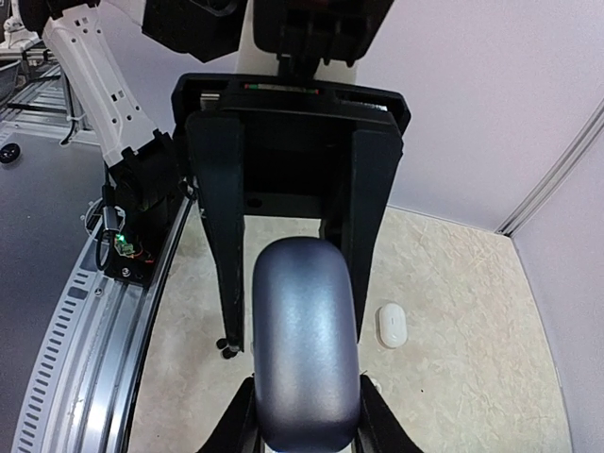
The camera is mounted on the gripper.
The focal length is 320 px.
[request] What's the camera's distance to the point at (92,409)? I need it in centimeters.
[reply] 26.4 centimeters.
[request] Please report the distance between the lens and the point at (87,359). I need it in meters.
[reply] 0.296 meters.
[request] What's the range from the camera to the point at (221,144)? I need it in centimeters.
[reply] 10.3 centimeters.
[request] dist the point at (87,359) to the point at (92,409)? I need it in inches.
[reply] 2.4 inches.
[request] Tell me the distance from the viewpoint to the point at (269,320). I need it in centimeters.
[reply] 7.6 centimeters.
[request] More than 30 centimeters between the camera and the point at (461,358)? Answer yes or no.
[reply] Yes.
